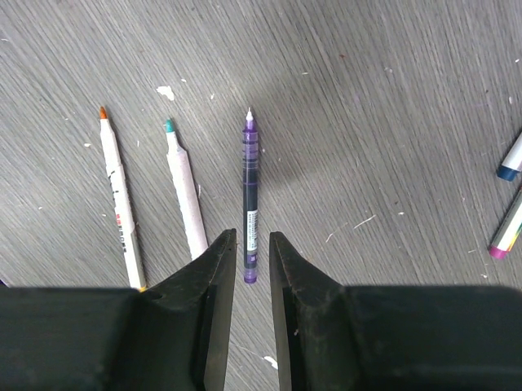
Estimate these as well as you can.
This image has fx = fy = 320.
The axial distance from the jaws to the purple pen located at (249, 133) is 0.07 m.
